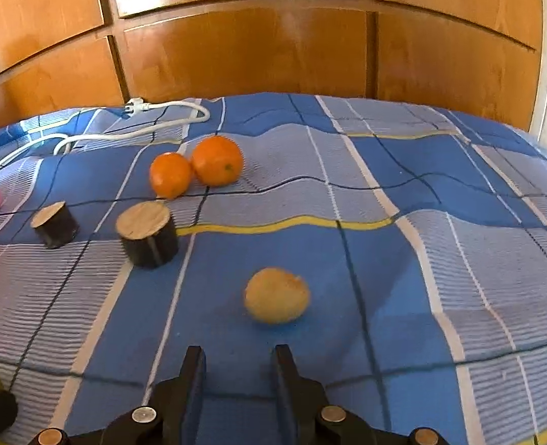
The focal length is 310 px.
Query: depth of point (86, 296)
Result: 152 millimeters.
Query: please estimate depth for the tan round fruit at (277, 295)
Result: 128 millimeters.
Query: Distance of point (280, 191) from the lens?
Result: 230 millimeters.
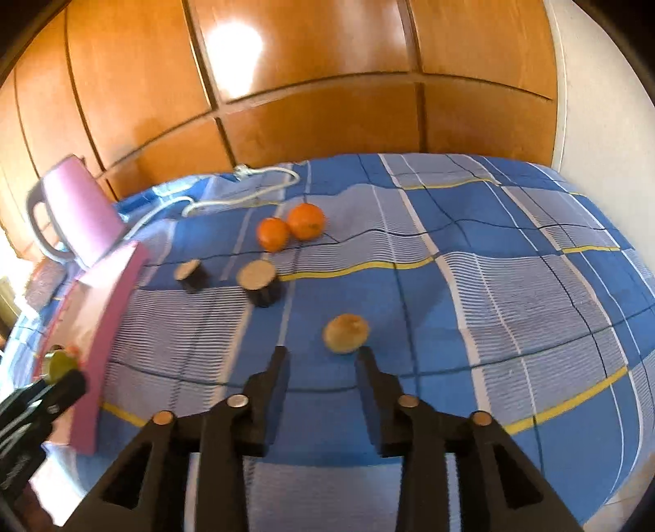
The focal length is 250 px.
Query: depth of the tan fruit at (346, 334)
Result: 157 millimeters.
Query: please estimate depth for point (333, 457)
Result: 114 millimeters.
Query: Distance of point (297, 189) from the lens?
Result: 357 millimeters.
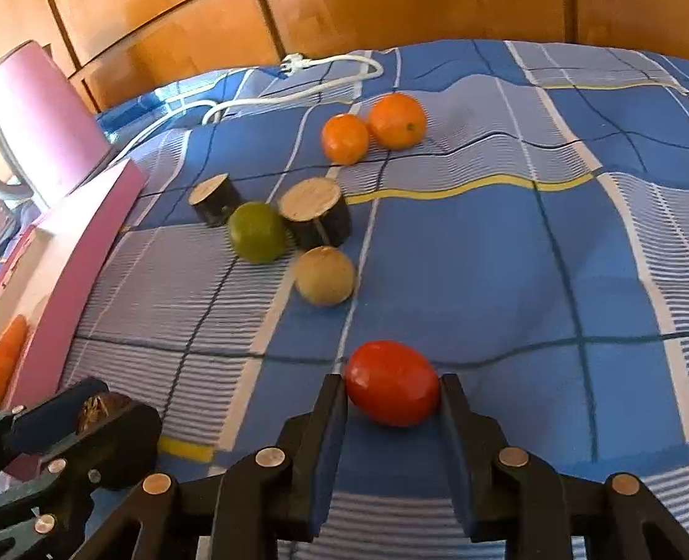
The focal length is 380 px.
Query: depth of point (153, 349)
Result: 181 millimeters.
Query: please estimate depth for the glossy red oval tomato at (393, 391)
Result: 108 millimeters.
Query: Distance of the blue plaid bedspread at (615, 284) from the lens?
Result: 129 millimeters.
